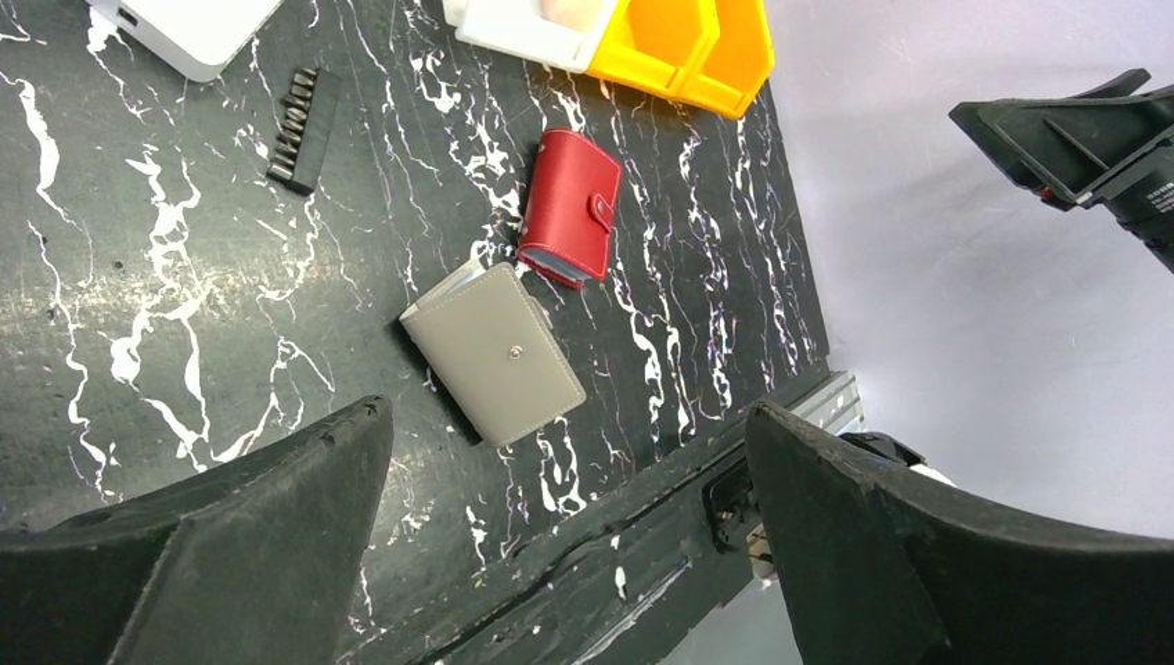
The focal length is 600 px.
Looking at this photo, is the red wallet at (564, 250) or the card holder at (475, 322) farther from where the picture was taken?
red wallet
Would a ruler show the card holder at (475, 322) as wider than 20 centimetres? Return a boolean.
false
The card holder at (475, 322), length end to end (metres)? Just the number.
0.117
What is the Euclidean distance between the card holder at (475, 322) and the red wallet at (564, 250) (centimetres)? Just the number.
10.2
